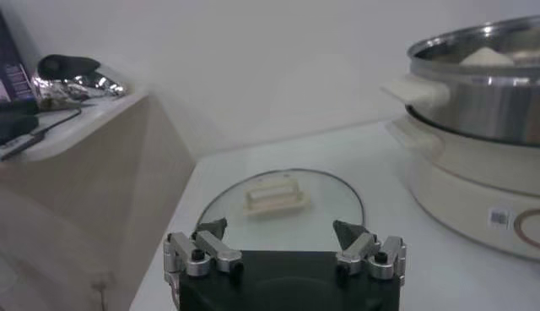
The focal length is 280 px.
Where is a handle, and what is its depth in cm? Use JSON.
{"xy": [418, 92], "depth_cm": 30.5}
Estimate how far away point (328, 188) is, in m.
0.506
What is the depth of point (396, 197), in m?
0.450
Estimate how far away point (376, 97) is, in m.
0.682
